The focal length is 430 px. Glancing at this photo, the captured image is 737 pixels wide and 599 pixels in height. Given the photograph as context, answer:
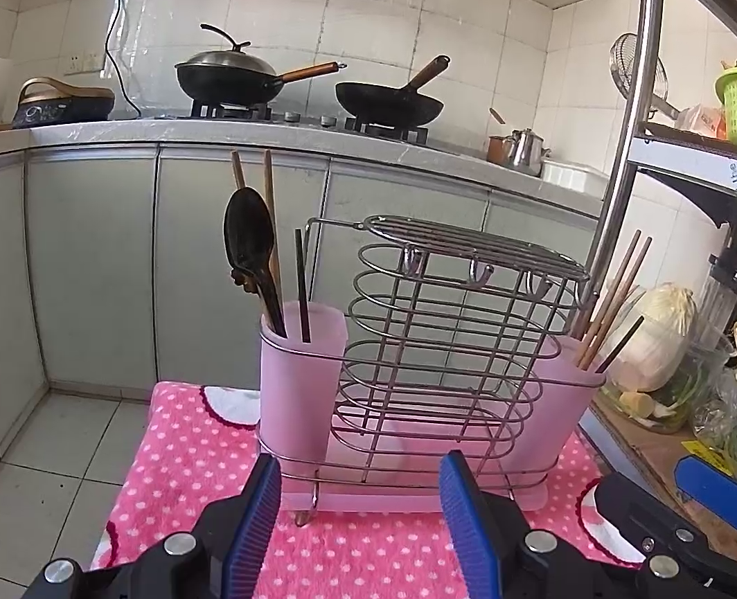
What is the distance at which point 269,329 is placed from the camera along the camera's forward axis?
269 mm

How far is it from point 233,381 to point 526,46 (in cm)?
159.5

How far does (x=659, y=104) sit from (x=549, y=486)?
58.8 centimetres

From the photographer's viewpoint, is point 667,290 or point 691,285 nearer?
point 667,290

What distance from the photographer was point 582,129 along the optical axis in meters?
1.200

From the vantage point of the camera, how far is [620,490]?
0.421 ft

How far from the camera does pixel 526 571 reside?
2.68 inches

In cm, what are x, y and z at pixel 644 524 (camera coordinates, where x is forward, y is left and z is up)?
(10.9, -9.7, -7.4)

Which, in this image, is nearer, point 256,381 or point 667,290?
point 667,290

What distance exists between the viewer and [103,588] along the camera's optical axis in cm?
5.9

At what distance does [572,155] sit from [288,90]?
979 mm

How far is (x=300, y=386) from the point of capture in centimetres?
27.6

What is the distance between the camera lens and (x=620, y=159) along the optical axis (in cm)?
54.0

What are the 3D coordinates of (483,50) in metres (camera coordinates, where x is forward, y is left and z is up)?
(1.375, -0.428, 0.950)

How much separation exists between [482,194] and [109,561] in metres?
1.017

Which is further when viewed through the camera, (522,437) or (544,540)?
(522,437)

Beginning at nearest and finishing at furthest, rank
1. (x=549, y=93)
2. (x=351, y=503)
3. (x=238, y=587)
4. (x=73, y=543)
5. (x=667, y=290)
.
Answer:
1. (x=238, y=587)
2. (x=351, y=503)
3. (x=667, y=290)
4. (x=73, y=543)
5. (x=549, y=93)

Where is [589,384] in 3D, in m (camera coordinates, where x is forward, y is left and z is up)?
(0.297, -0.173, -0.062)

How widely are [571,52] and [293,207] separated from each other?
3.848 feet

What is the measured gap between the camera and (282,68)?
131.2 cm

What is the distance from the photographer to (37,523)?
619 mm

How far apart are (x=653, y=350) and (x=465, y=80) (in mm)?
1287

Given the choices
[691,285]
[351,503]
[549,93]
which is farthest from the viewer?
[549,93]
